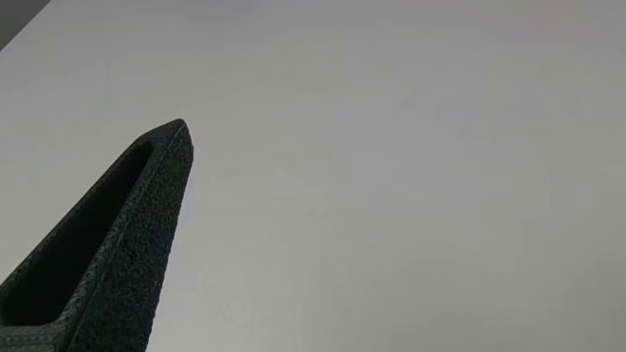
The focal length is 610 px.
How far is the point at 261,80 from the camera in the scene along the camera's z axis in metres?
0.389

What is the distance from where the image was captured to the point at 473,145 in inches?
12.61

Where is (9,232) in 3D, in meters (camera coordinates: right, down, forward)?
(-0.144, 0.027, 0.313)

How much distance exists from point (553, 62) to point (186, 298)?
0.851ft

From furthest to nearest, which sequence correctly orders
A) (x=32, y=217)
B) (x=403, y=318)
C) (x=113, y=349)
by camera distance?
(x=32, y=217)
(x=403, y=318)
(x=113, y=349)

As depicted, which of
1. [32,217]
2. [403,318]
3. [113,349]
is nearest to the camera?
[113,349]

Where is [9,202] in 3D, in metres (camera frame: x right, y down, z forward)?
(-0.152, 0.013, 0.329)

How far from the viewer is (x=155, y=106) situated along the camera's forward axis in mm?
380

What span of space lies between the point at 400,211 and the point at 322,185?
43 mm

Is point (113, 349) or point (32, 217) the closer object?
point (113, 349)

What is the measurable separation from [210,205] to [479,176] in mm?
135

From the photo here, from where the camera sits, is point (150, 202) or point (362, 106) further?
point (362, 106)

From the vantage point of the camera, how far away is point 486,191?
0.295m

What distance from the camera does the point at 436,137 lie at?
329 millimetres

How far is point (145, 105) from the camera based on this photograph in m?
0.381

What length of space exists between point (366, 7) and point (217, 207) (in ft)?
0.701

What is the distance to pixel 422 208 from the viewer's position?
0.957ft

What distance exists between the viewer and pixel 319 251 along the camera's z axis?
0.280 metres

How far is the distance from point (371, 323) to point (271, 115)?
15.4 cm

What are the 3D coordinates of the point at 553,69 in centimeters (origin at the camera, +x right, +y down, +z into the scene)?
(15.0, -6.6, 36.5)

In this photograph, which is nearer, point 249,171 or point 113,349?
point 113,349

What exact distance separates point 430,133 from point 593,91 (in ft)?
0.345

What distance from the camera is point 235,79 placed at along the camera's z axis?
392mm
